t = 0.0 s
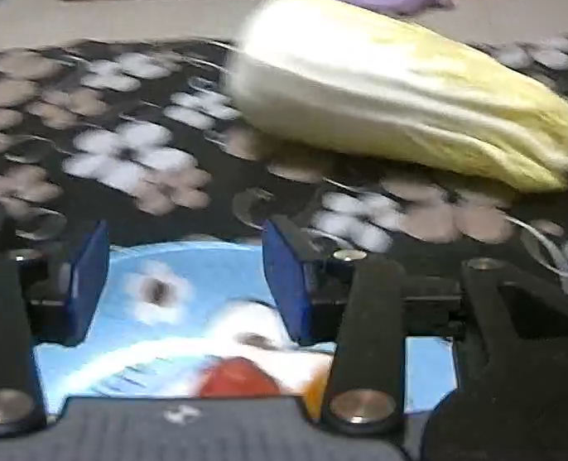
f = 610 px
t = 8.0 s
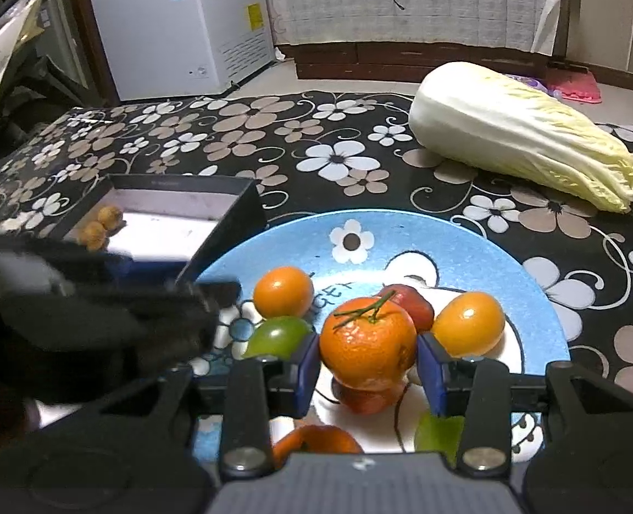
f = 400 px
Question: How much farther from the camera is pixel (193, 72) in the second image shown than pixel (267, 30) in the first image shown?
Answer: 1.467 m

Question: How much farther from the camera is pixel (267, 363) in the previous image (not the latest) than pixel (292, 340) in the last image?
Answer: 0.052 m

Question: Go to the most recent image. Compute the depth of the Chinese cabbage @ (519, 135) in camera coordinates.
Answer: about 0.271 m

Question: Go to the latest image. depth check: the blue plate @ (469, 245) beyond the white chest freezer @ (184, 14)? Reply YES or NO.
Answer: NO

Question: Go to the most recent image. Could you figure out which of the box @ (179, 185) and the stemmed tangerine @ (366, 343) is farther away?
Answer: the box

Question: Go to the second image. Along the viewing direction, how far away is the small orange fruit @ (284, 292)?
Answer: about 0.220 m

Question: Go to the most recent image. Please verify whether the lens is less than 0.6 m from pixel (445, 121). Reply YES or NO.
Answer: YES

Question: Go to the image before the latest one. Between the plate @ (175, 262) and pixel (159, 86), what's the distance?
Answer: about 0.219 m

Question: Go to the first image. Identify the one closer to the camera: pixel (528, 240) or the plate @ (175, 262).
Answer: the plate @ (175, 262)

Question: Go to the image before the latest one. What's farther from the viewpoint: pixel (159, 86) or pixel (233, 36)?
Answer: pixel (233, 36)

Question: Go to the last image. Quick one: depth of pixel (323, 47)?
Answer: about 1.696 m

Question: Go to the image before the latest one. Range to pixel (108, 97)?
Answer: about 0.433 m

